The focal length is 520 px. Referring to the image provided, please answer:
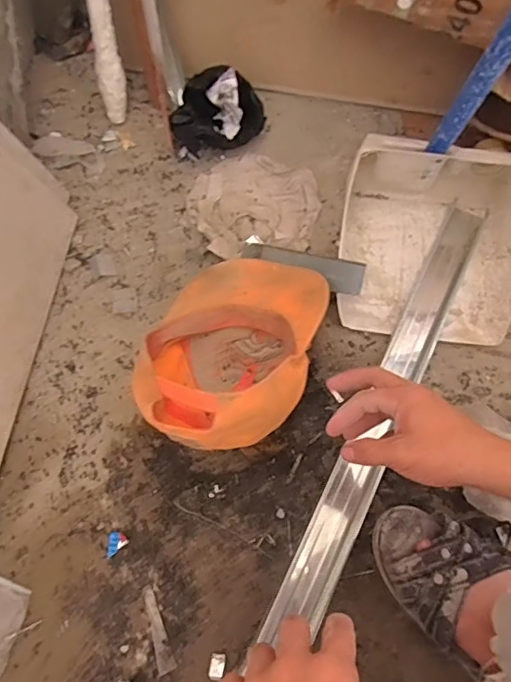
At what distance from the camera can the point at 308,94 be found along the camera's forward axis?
0.77 m

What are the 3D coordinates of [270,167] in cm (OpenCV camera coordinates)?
(2.1, -24.0, 71.4)

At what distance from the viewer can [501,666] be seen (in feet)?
1.50

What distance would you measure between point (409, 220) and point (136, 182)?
0.38 metres

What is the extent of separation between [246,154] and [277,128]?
0.220ft

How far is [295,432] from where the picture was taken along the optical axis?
1.994 ft

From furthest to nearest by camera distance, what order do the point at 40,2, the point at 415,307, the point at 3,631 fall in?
the point at 40,2 > the point at 415,307 > the point at 3,631

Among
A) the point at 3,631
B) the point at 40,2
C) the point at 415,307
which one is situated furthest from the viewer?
the point at 40,2

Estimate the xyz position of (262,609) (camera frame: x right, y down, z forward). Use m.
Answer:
(0.008, 0.281, 0.539)

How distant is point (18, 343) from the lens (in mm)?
590

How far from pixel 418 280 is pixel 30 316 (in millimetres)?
480

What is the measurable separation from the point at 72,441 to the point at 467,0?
649 millimetres

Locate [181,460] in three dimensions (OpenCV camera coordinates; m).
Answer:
(-0.085, 0.137, 0.593)

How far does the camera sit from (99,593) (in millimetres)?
537

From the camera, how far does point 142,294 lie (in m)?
0.65

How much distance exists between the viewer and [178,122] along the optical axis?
681 millimetres

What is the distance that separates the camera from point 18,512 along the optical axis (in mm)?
557

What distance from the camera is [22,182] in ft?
1.93

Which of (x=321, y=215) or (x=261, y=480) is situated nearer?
(x=261, y=480)

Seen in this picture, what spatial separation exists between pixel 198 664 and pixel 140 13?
2.498ft

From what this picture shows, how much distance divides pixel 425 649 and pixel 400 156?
1.872 feet

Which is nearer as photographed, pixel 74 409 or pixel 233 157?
pixel 74 409

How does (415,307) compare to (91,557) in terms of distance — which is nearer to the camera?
(91,557)
